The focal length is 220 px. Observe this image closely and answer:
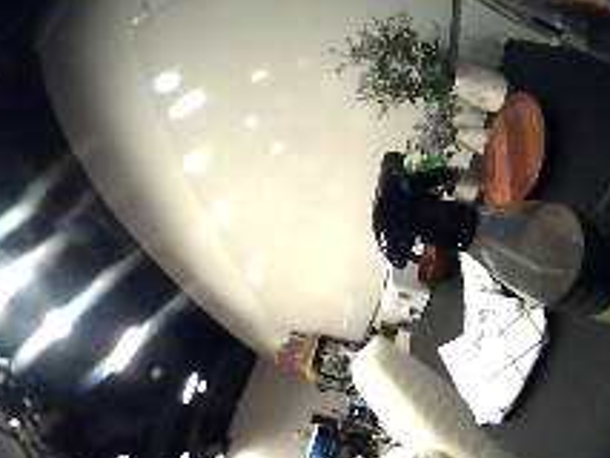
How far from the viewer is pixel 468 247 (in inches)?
4.80

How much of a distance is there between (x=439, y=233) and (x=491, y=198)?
456 mm

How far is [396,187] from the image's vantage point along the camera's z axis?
133mm

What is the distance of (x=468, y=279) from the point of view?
47.1cm

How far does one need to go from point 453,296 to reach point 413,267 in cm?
39.0

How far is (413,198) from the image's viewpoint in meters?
0.13

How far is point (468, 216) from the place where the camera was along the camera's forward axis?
0.388 feet

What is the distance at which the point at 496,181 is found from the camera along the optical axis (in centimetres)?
39.1

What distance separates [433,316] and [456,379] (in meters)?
0.35

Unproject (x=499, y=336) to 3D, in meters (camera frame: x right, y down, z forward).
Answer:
(0.306, 0.157, 0.237)

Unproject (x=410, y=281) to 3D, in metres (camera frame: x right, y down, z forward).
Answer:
(0.457, 0.219, 0.862)

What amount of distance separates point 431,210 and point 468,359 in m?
0.46

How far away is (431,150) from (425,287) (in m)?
0.57

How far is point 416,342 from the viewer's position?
2.566 feet

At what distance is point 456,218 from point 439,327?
27.07 inches

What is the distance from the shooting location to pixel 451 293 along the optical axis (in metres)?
0.60

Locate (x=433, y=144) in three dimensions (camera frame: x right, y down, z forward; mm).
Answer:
(341, -240, 526)

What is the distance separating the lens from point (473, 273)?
0.44 metres
